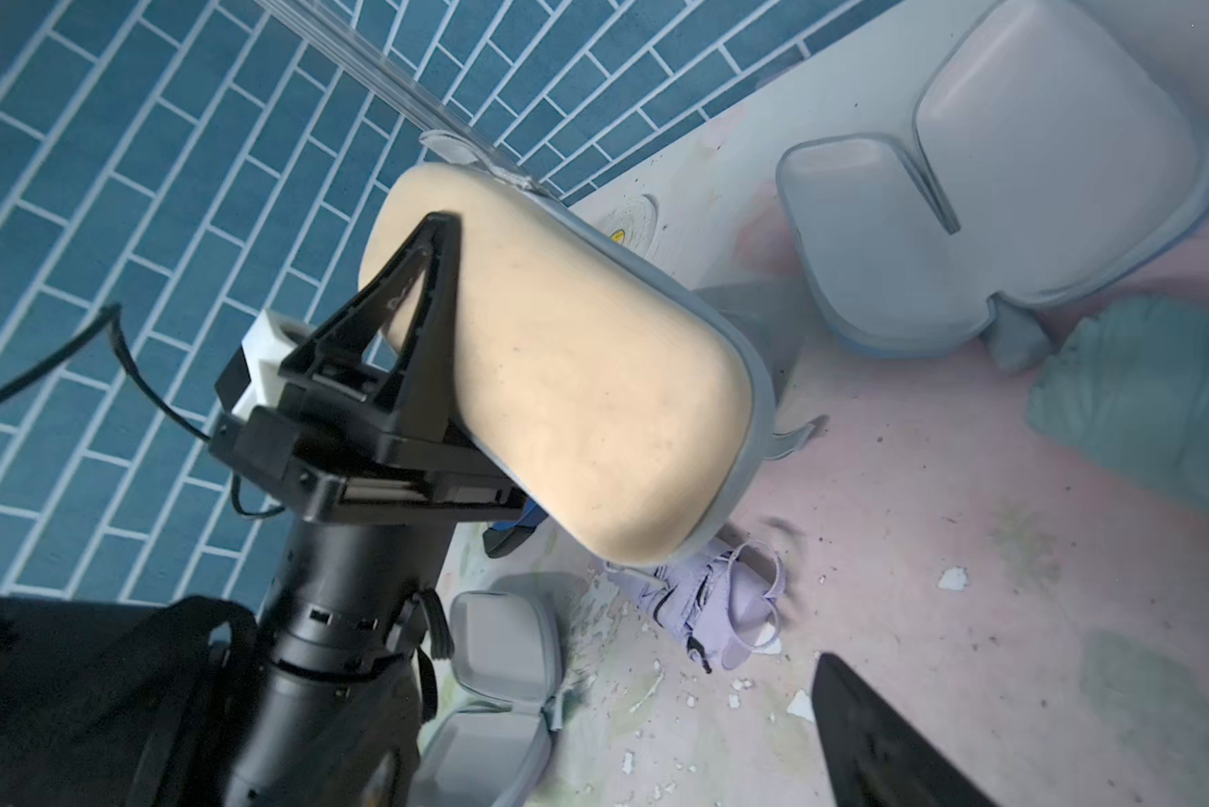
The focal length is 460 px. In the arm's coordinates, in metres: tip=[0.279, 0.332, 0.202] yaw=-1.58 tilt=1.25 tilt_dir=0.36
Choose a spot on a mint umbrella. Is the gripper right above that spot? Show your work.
Mint umbrella: pixel (1149, 412)
Spot straight below the gripper: (932, 728)
Gap right in the picture ≈ 0.111 m
Gap up in the picture ≈ 0.082 m
Picture right, in the arm's axes = (cos(yaw), sin(yaw)) = (cos(-1.58), sin(-1.58)) = (-0.009, -1.000)
Picture up, in the arm's axes = (-sin(yaw), cos(yaw)) = (1.000, -0.009)
Move = gap right × picture right + gap up × picture up = 0.111 × (-0.009, -1.000) + 0.082 × (1.000, -0.009) = (0.081, -0.112) m
Goal = tip + move = (0.279, 0.332) + (0.081, -0.112) = (0.360, 0.220) m
Distance to move = √(0.081² + (-0.112)²) = 0.138 m
Lined up (within 0.02 m)? 0.138 ≥ 0.02, so no
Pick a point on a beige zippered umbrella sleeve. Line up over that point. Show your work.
Beige zippered umbrella sleeve: pixel (581, 384)
Spot straight below the gripper: (932, 728)
Gap right in the picture ≈ -0.002 m
Gap up in the picture ≈ 0.068 m
Picture right, in the arm's axes = (cos(yaw), sin(yaw)) = (cos(-1.58), sin(-1.58)) = (-0.009, -1.000)
Picture up, in the arm's axes = (-sin(yaw), cos(yaw)) = (1.000, -0.009)
Move = gap right × picture right + gap up × picture up = -0.002 × (-0.009, -1.000) + 0.068 × (1.000, -0.009) = (0.068, 0.001) m
Goal = tip + move = (0.279, 0.332) + (0.068, 0.001) = (0.347, 0.333) m
Distance to move = √(0.068² + 0.001²) = 0.068 m
Lined up before the move (within 0.02 m)? 0.068 ≥ 0.02, so no
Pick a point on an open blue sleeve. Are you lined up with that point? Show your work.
Open blue sleeve: pixel (1006, 198)
Spot straight below the gripper: (932, 728)
Gap right in the picture ≈ 0.123 m
Gap up in the picture ≈ 0.226 m
Picture right, in the arm's axes = (cos(yaw), sin(yaw)) = (cos(-1.58), sin(-1.58)) = (-0.009, -1.000)
Picture up, in the arm's axes = (-sin(yaw), cos(yaw)) = (1.000, -0.009)
Move = gap right × picture right + gap up × picture up = 0.123 × (-0.009, -1.000) + 0.226 × (1.000, -0.009) = (0.225, -0.125) m
Goal = tip + move = (0.279, 0.332) + (0.225, -0.125) = (0.504, 0.207) m
Distance to move = √(0.225² + (-0.125)²) = 0.257 m
Lined up (within 0.02 m)? 0.257 ≥ 0.02, so no
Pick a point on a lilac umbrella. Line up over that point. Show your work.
Lilac umbrella: pixel (715, 605)
Spot straight below the gripper: (932, 728)
Gap right in the picture ≈ -0.082 m
Gap up in the picture ≈ 0.057 m
Picture right, in the arm's axes = (cos(yaw), sin(yaw)) = (cos(-1.58), sin(-1.58)) = (-0.009, -1.000)
Picture up, in the arm's axes = (-sin(yaw), cos(yaw)) = (1.000, -0.009)
Move = gap right × picture right + gap up × picture up = -0.082 × (-0.009, -1.000) + 0.057 × (1.000, -0.009) = (0.058, 0.081) m
Goal = tip + move = (0.279, 0.332) + (0.058, 0.081) = (0.337, 0.413) m
Distance to move = √(0.058² + 0.081²) = 0.100 m
Lined up before the move (within 0.02 m)? 0.100 ≥ 0.02, so no
